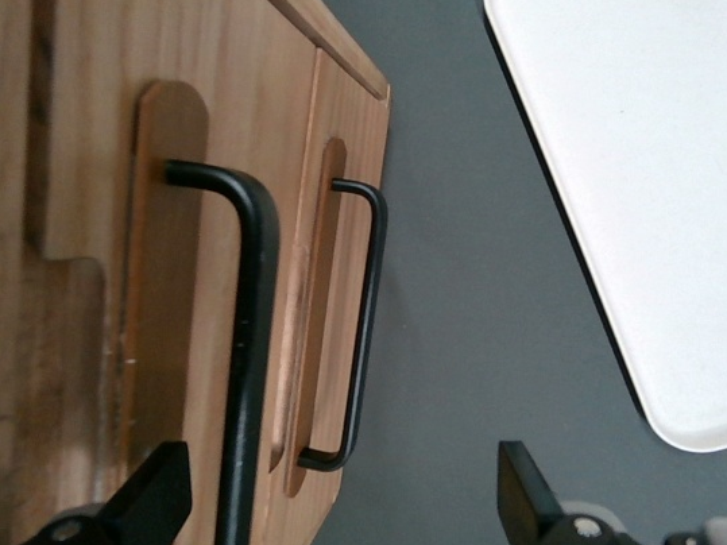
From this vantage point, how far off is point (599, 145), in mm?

~363mm

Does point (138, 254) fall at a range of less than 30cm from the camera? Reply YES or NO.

YES

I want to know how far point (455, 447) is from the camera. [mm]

~415mm

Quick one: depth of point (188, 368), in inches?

~6.3in

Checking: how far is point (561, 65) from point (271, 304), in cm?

~32.1cm

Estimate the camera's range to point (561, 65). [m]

~0.364m

